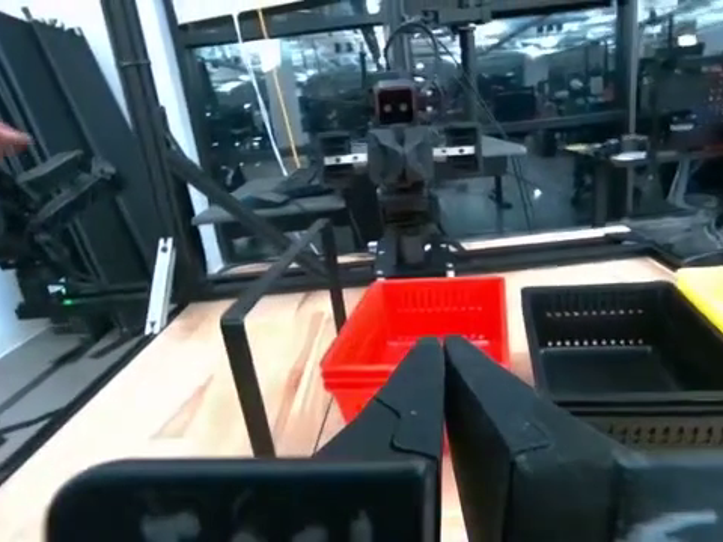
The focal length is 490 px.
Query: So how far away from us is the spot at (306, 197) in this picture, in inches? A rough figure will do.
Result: 47 in, roughly.
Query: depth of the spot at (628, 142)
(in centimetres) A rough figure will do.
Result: It's about 231 cm away.
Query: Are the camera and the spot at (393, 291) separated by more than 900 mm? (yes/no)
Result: No.
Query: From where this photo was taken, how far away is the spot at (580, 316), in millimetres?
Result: 381 mm, roughly.
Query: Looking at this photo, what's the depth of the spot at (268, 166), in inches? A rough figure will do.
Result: It's 145 in away.
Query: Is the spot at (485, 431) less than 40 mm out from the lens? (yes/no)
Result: No.
